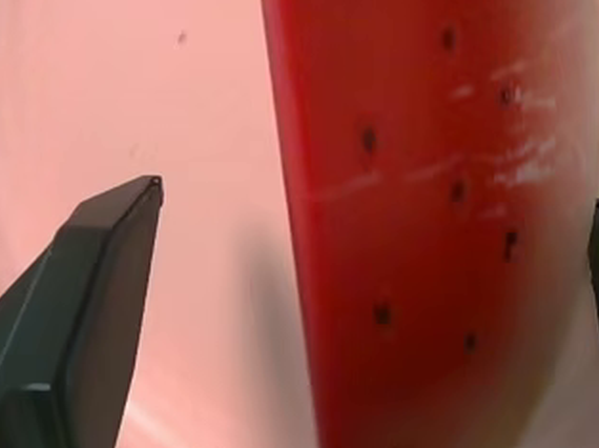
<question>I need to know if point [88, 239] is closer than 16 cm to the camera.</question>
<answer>yes</answer>
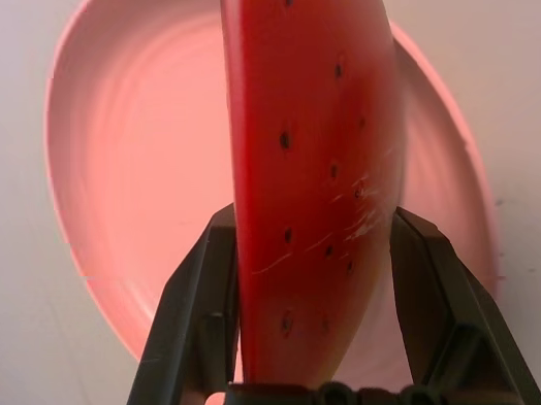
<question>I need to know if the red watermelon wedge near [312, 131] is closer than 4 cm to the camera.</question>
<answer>no</answer>
